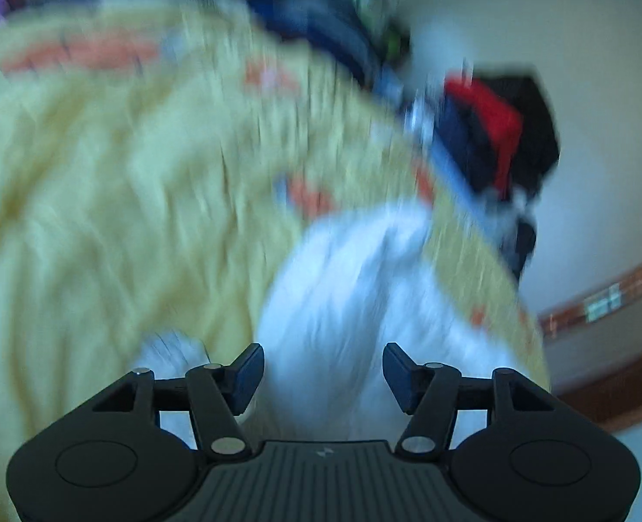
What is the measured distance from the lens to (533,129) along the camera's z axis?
1.399 m

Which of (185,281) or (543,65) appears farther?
(543,65)

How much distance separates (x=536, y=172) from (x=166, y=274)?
80.23 inches

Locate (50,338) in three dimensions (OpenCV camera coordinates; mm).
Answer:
(-143, 39, 124)

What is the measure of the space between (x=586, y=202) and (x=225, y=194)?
7.787ft

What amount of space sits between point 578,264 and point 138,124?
98.78 inches

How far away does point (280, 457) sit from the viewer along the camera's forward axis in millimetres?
55

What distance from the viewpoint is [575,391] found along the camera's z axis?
1.932 meters

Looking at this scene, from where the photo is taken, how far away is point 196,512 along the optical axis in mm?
39

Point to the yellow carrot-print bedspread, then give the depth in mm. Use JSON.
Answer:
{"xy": [111, 201], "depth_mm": 182}

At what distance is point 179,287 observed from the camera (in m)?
0.196

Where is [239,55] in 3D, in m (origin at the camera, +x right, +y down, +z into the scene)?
(-0.113, -0.284, 0.376)

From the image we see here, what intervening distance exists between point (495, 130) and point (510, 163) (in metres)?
0.244

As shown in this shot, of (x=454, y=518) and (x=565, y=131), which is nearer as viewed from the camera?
(x=454, y=518)

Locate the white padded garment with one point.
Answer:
[350,297]

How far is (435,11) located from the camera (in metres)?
1.953

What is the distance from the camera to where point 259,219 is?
273 mm

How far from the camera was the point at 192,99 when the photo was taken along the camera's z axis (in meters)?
0.278

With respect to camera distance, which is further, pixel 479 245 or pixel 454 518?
pixel 479 245
